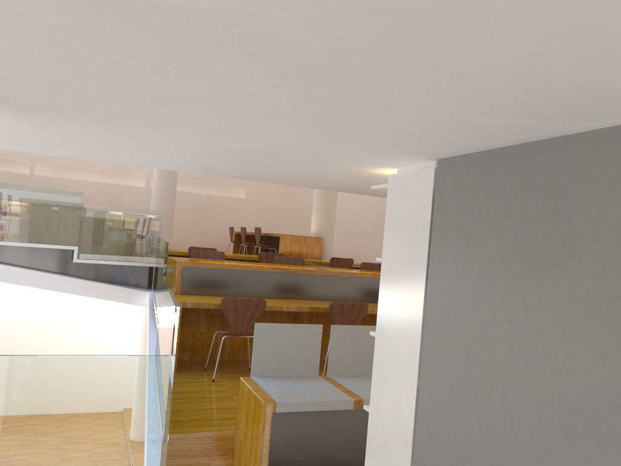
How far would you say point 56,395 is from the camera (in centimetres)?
283

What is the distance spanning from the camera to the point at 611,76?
993 millimetres

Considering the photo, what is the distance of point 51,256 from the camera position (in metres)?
7.60

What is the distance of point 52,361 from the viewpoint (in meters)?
2.82

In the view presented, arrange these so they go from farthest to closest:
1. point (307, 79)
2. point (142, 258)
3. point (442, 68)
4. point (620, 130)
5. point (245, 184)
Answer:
point (245, 184)
point (142, 258)
point (620, 130)
point (307, 79)
point (442, 68)

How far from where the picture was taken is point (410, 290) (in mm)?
2124

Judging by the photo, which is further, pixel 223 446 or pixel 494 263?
pixel 223 446

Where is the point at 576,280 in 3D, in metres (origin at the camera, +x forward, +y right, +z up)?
(1.40, 0.69, -0.12)

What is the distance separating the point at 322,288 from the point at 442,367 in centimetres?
373

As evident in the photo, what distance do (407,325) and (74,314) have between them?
1047 centimetres

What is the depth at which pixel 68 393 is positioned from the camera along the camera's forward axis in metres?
2.85

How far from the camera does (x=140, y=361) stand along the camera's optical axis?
2.99 m

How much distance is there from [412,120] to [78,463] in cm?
259

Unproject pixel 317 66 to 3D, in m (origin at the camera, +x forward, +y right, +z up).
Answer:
(1.08, 0.01, 0.33)

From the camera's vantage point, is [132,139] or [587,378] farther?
[132,139]

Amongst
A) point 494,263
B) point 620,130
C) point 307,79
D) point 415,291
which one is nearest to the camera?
point 307,79

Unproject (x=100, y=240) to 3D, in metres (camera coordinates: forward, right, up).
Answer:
(7.67, -2.99, -0.11)

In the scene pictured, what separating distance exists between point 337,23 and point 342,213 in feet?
38.7

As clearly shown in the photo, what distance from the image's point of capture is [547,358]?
1.46 meters

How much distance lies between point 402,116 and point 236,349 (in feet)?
13.7

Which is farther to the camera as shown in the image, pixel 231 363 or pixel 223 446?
pixel 231 363

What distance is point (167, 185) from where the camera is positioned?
977 cm

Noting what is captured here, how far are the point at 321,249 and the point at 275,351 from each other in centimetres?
566
